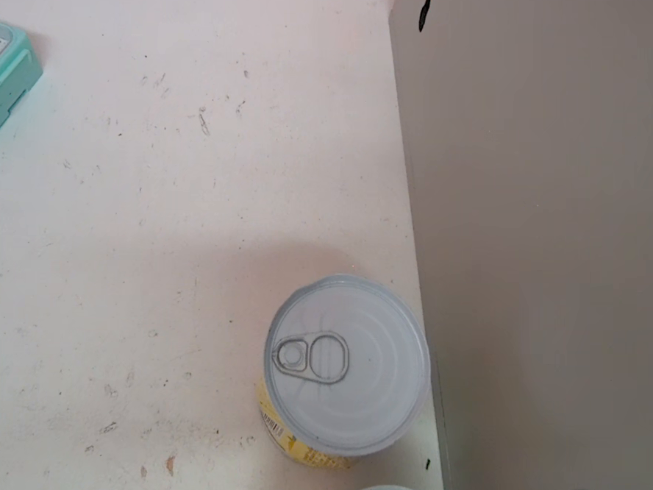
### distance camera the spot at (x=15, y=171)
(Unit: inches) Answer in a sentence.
The spot at (x=15, y=171) has a depth from the camera of 12 in.

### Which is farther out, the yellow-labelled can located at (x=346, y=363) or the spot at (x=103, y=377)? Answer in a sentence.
Between the yellow-labelled can located at (x=346, y=363) and the spot at (x=103, y=377), the one lying at greater depth is the spot at (x=103, y=377).

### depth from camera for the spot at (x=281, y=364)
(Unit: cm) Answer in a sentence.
The estimated depth of the spot at (x=281, y=364) from the camera is 21 cm.

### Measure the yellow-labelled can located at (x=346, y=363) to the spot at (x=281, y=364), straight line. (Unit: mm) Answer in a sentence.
In the real scene, the yellow-labelled can located at (x=346, y=363) and the spot at (x=281, y=364) are separated by 28 mm, point to point.

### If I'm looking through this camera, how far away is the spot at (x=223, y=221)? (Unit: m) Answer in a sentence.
The depth of the spot at (x=223, y=221) is 0.30 m.

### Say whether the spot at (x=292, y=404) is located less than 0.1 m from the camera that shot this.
No.

